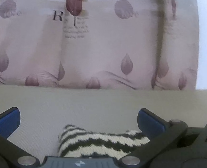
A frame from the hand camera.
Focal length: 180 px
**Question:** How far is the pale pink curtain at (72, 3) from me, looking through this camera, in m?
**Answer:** 0.560 m

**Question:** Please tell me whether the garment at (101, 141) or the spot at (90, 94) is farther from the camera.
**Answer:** The spot at (90, 94)

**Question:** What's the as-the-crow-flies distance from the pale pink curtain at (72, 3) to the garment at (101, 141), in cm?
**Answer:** 47.9 cm

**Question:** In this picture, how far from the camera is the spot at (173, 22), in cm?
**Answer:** 66.3 cm

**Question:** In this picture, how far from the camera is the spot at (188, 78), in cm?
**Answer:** 80.7 cm

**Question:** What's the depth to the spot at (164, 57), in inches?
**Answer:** 28.1 in

